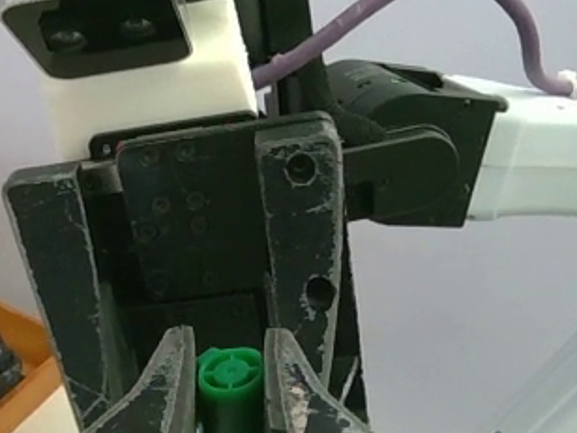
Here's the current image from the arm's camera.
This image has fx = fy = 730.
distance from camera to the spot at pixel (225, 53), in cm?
19.9 centimeters
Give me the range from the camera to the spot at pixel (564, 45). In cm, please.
67.7 centimeters
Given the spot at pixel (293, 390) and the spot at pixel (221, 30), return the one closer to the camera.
The spot at pixel (293, 390)
